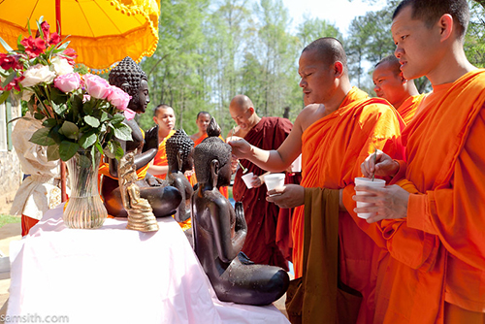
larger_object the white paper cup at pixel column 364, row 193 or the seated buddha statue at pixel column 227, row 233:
the seated buddha statue
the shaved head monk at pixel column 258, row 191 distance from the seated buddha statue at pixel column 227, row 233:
5 feet
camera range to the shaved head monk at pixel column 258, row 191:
10 feet
